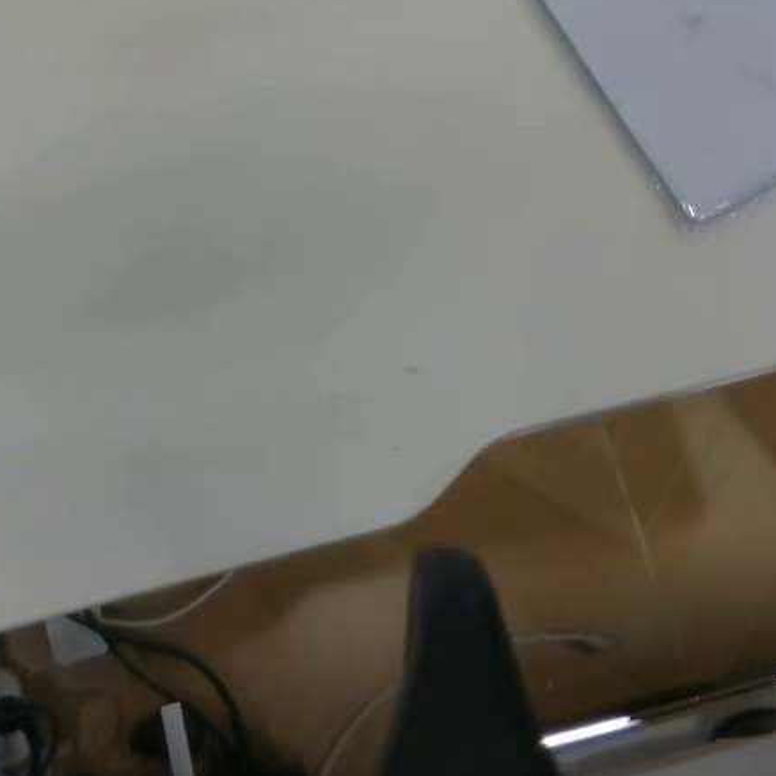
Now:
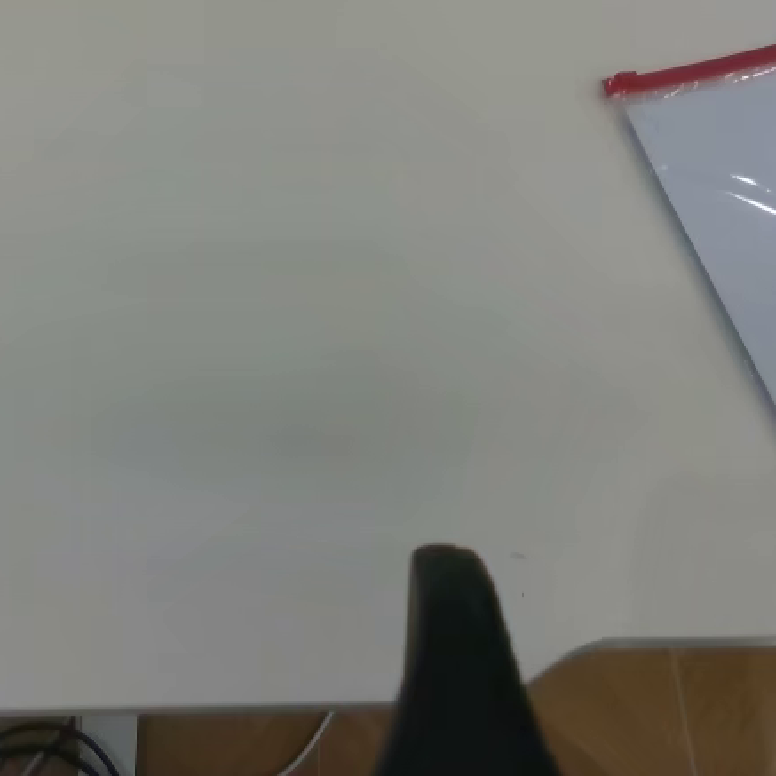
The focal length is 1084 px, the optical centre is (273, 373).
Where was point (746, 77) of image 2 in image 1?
out of view
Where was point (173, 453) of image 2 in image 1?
[33, 343]
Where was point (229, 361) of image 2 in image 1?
[70, 227]
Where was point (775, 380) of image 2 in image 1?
[640, 123]
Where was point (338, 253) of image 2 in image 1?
[161, 77]
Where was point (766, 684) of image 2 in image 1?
hidden
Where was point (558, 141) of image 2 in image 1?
out of view
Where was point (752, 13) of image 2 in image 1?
out of view
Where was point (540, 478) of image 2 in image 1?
[420, 283]
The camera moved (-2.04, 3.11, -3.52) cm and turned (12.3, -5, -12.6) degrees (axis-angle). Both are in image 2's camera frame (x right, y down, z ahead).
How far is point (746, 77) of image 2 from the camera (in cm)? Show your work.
In image 1: out of view, so can't triangulate
Depth ≈ 58.1 cm
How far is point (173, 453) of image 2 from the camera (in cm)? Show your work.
In image 1: (33, 343)
Lens distortion: small
Without the rotation = (33, 343) rotated by (-12.3, 5, 12.6) degrees = (115, 533)
Parallax in y = 533 - 453 = 80 px
Pixels from centre = 533 - 373 = 160 px
Depth = (focal length * move down - pixels from centre * move ahead) / parallax = (1084 * 3.11 - 160 * (-3.52)) / 80 = (3371.24 - (-563.2)) / 80 = 3934.44 / 80 = 49.2 cm
